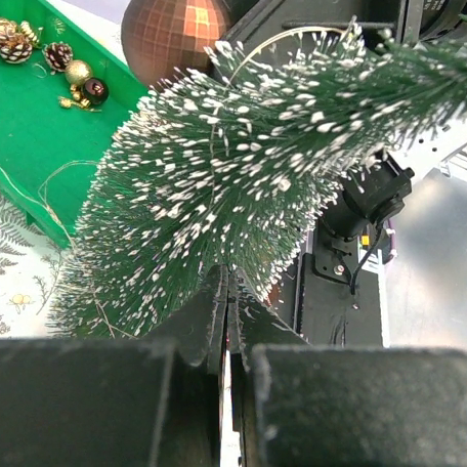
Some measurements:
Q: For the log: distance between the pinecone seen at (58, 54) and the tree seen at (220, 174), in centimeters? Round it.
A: 54cm
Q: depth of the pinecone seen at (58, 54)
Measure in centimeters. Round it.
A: 56cm
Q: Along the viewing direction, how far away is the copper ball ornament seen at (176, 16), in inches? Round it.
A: 6in
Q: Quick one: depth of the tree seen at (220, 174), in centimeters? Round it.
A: 14cm
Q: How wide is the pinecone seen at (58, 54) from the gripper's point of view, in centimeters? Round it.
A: 4cm
